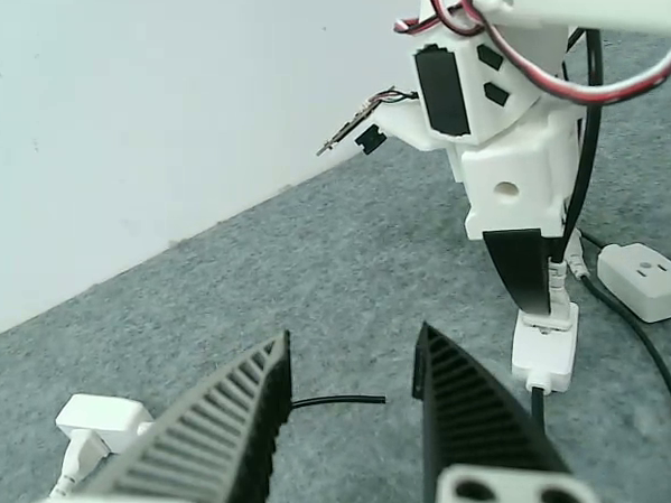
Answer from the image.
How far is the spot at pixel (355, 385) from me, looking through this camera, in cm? Roughly 28.8cm.
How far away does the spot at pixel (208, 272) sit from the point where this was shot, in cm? Estimated at 42.3cm.
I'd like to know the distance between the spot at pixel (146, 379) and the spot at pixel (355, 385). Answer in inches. 5.7in
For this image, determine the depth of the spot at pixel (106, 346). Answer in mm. That's 376mm.
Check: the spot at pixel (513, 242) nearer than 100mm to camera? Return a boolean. False
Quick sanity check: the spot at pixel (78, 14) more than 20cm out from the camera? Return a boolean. True
